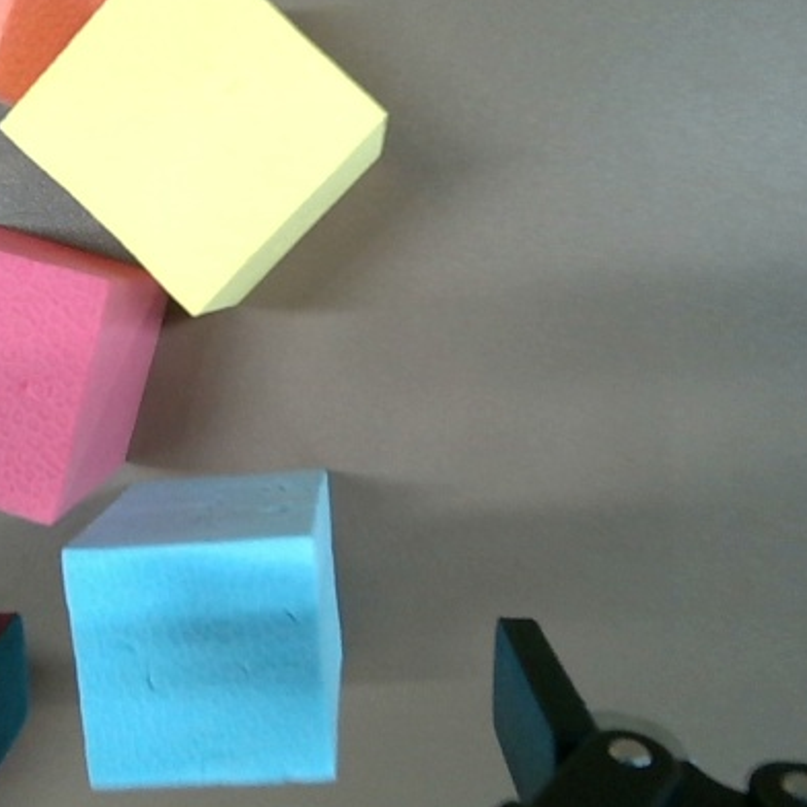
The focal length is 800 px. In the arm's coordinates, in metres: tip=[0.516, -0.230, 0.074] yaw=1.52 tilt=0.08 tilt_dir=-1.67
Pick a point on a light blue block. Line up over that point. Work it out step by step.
Light blue block: pixel (204, 630)
Going straight down, the gripper lands at: (269, 628)
Gap right in the picture ≈ -0.015 m
Gap up in the picture ≈ -0.001 m
Picture right, in the arm's axes = (cos(yaw), sin(yaw)) = (cos(1.52), sin(1.52)) = (0.051, 0.999)
Picture up, in the arm's axes = (-sin(yaw), cos(yaw)) = (-0.999, 0.051)
Move = gap right × picture right + gap up × picture up = -0.015 × (0.051, 0.999) + (-0.001) × (-0.999, 0.051) = (0.000, -0.015) m
New position = tip + move = (0.516, -0.230) + (0.000, -0.015) = (0.516, -0.245) m
Length of the move = √(0.000² + (-0.015)²) = 0.015 m
Lined up before the move (within 0.02 m)? 0.015 < 0.02, so yes
